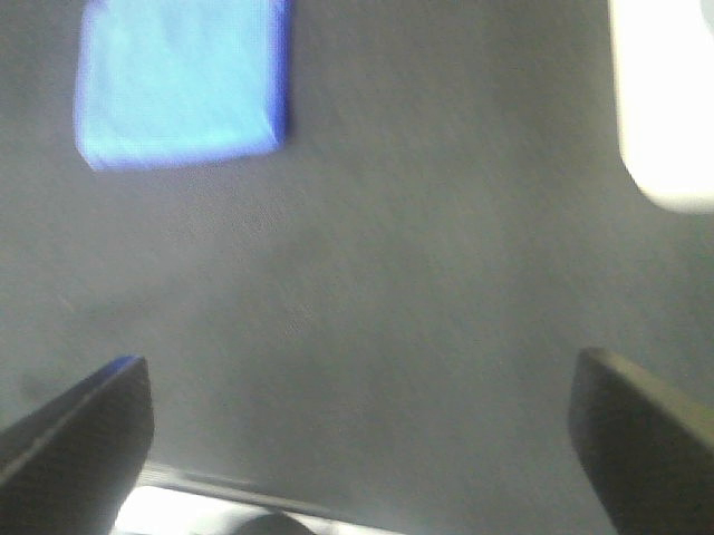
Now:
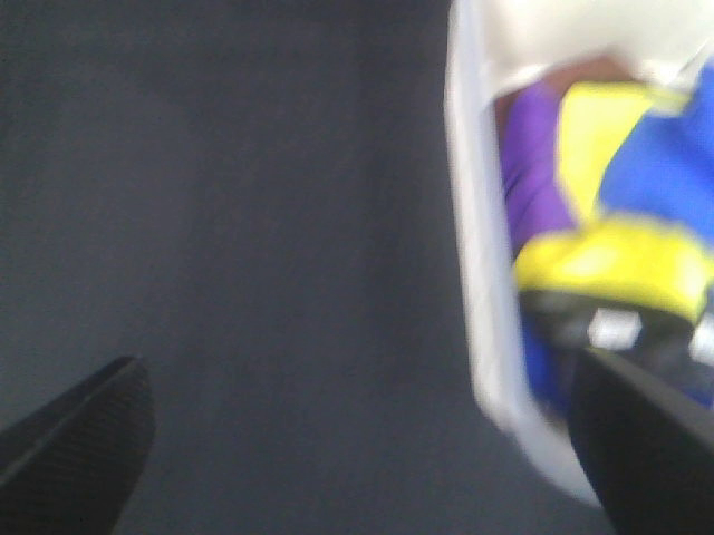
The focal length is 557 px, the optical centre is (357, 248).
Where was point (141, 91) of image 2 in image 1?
out of view
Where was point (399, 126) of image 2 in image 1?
out of view
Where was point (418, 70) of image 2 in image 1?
out of view
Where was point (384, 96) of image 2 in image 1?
out of view
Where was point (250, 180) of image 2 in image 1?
out of view
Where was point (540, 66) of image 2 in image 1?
out of view
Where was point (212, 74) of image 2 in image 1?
out of view
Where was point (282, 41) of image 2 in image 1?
out of view
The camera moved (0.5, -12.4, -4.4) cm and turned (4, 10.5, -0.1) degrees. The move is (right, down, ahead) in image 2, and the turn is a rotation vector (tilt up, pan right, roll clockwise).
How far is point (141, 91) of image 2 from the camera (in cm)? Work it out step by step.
Match in image 1: out of view, so can't triangulate
Depth: about 52.3 cm
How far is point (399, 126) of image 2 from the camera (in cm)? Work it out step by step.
Match in image 1: out of view, so can't triangulate
Depth: about 49.7 cm
